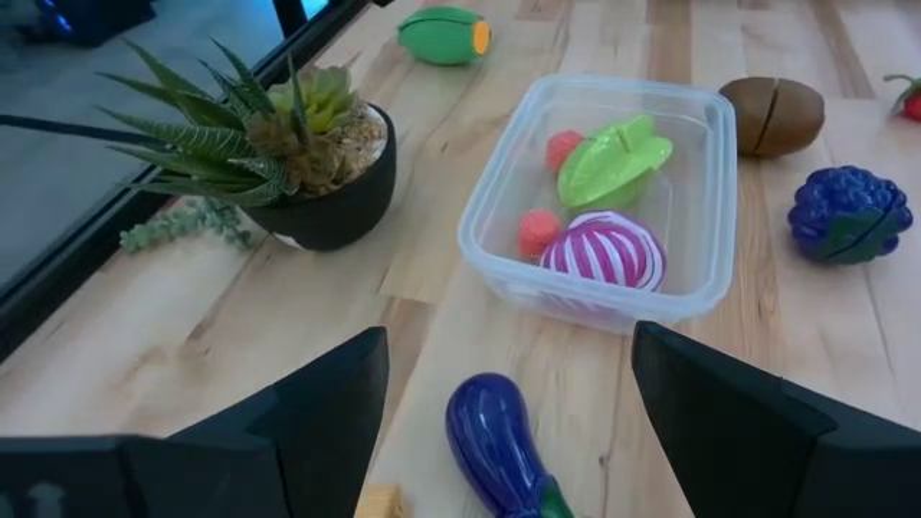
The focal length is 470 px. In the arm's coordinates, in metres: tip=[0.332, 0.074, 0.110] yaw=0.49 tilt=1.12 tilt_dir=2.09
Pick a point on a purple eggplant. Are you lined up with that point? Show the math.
Purple eggplant: at (497, 458)
Spot straight below the gripper: (508, 484)
Gap right in the image: about -0.003 m
Gap up in the image: about 0.009 m
Image right, in the arm's axes = (cos(yaw), sin(yaw)) = (cos(0.49), sin(0.49)) = (0.882, 0.471)
Image up, in the arm's axes = (-sin(yaw), cos(yaw)) = (-0.471, 0.882)
Move = gap right * image right + gap up * image up = -0.003 * (0.882, 0.471) + 0.009 * (-0.471, 0.882) = (-0.007, 0.007) m
New position = tip + move = (0.332, 0.074) + (-0.007, 0.007) = (0.325, 0.081) m
Distance to move = sqrt((-0.007)^2 + 0.007^2) = 0.010 m
Lined up (within 0.02 m)? 0.010 < 0.02, so yes
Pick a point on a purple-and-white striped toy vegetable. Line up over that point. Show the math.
Purple-and-white striped toy vegetable: at (609, 251)
Spot straight below the gripper: (508, 484)
Gap right in the image: about 0.054 m
Gap up in the image: about 0.096 m
Image right, in the arm's axes = (cos(yaw), sin(yaw)) = (cos(0.49), sin(0.49)) = (0.882, 0.471)
Image up, in the arm's axes = (-sin(yaw), cos(yaw)) = (-0.471, 0.882)
Move = gap right * image right + gap up * image up = 0.054 * (0.882, 0.471) + 0.096 * (-0.471, 0.882) = (0.002, 0.110) m
New position = tip + move = (0.332, 0.074) + (0.002, 0.110) = (0.334, 0.184) m
Distance to move = sqrt(0.002^2 + 0.110^2) = 0.110 m
Lined up to begin with (within 0.02 m)? 0.110 >= 0.02, so no
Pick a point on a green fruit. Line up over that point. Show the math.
Green fruit: at (446, 35)
Spot straight below the gripper: (508, 484)
Gap right in the image: about -0.032 m
Gap up in the image: about 0.367 m
Image right, in the arm's axes = (cos(yaw), sin(yaw)) = (cos(0.49), sin(0.49)) = (0.882, 0.471)
Image up, in the arm's axes = (-sin(yaw), cos(yaw)) = (-0.471, 0.882)
Move = gap right * image right + gap up * image up = -0.032 * (0.882, 0.471) + 0.367 * (-0.471, 0.882) = (-0.201, 0.309) m
New position = tip + move = (0.332, 0.074) + (-0.201, 0.309) = (0.131, 0.383) m
Distance to move = sqrt((-0.201)^2 + 0.309^2) = 0.369 m
Lined up to begin with (within 0.02 m)? 0.369 >= 0.02, so no
